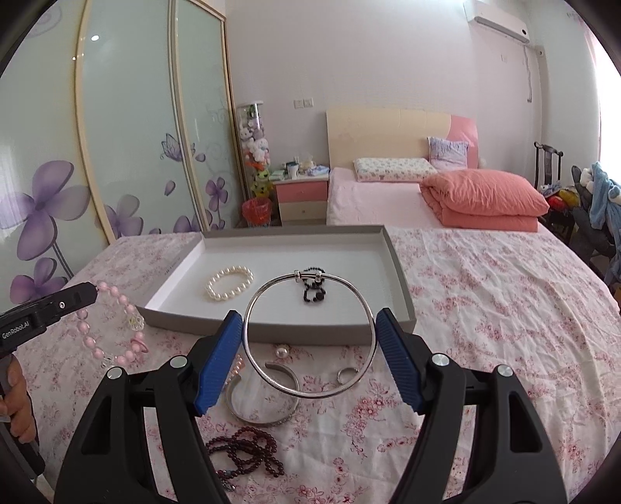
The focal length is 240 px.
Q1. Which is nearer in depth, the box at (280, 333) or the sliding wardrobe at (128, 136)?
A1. The box sits closer.

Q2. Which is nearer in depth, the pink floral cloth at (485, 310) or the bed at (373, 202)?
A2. The pink floral cloth sits closer.

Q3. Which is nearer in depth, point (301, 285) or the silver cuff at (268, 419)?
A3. The silver cuff at (268, 419) sits closer.

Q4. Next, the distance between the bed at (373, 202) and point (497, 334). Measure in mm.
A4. My estimate is 1261mm.

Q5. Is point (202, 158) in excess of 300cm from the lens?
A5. No.

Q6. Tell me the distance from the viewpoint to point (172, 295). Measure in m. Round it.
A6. Looks like 0.31m.

